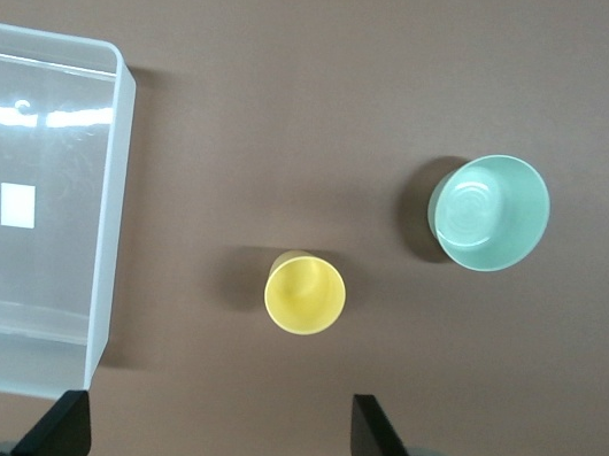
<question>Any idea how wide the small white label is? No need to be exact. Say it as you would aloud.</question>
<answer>four centimetres</answer>
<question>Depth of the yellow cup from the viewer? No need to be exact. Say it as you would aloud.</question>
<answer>fifty centimetres</answer>
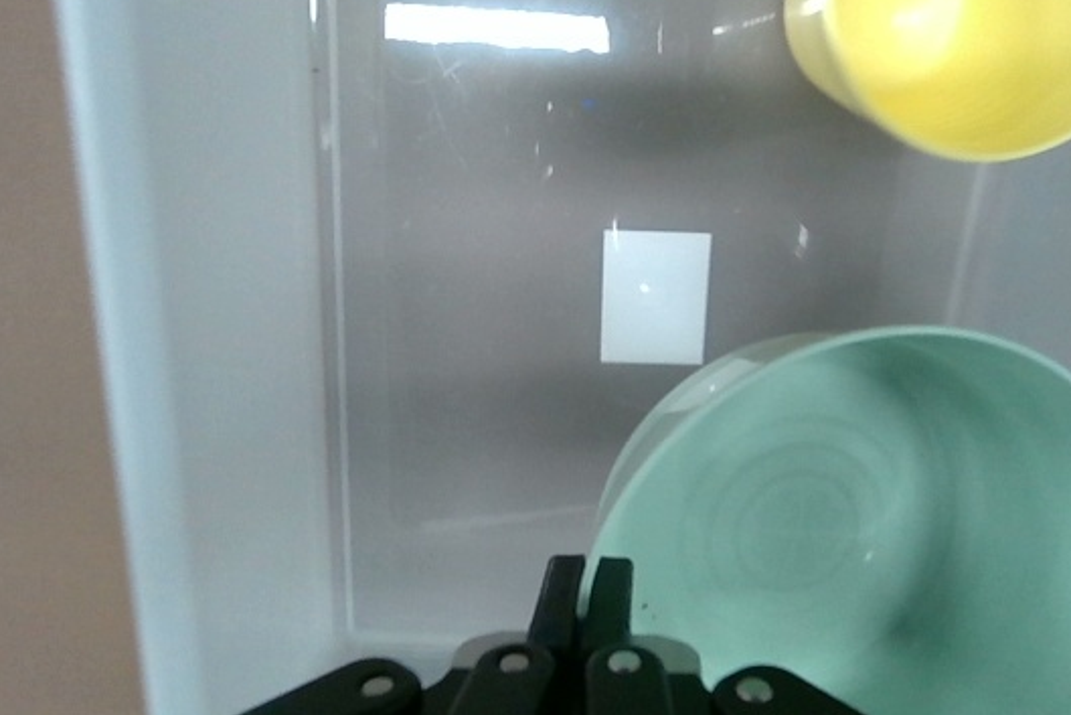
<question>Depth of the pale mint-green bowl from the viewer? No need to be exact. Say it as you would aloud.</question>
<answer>twenty-one centimetres</answer>
